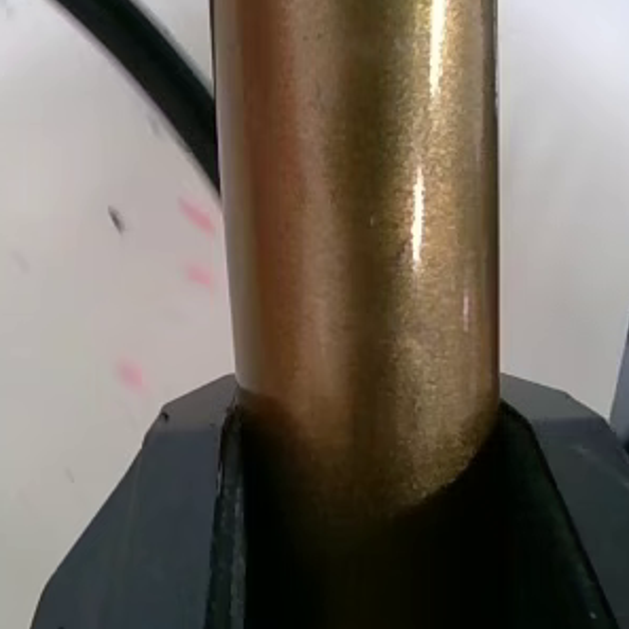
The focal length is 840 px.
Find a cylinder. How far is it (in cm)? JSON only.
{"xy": [350, 231], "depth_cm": 7.4}
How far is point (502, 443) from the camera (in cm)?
8.1
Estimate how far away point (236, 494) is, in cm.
7.2
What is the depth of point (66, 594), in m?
0.062
